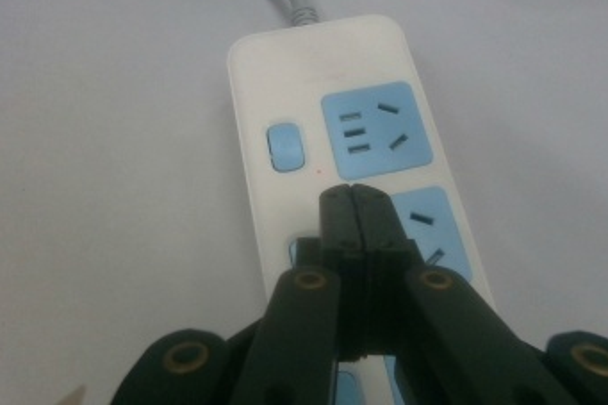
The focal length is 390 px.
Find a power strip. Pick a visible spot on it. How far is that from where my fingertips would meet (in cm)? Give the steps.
Where the fingertips would meet: pixel (347, 213), depth ≈ 11.2 cm
Power strip: pixel (334, 116), depth ≈ 14.0 cm
Forward = object depth - fingertip depth = 14.0 - 11.2 = 2.8 cm
Right of the fingertips ≈ -0.2 cm
Down from the fingertips ≈ -3.3 cm
Total distance = √(forward² + right² + down²) = √(2.8² + (-0.2)² + (-3.3)²) = 4.3 cm
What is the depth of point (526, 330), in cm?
14.7
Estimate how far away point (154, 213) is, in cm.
15.9
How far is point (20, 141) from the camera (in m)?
0.167
